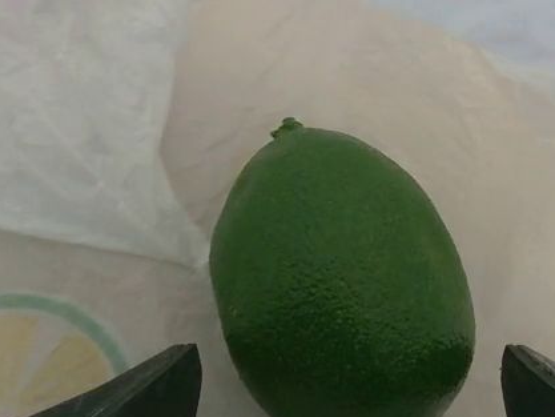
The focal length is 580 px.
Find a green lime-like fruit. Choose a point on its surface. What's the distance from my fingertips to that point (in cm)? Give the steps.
Where the fingertips would meet: at (350, 365), depth: about 14.8 cm
Green lime-like fruit: at (341, 288), depth: about 12.8 cm
Forward = object depth - fingertip depth = 12.8 - 14.8 = -2.0 cm
Right of the fingertips: about -0.2 cm
Down from the fingertips: about -2.0 cm
Distance = sqrt(forward^2 + right^2 + down^2) = sqrt((-2.0)^2 + (-0.2)^2 + (-2.0)^2) = 2.8 cm
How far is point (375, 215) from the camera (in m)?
0.138
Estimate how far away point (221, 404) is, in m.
0.168
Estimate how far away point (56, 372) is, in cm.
15.7
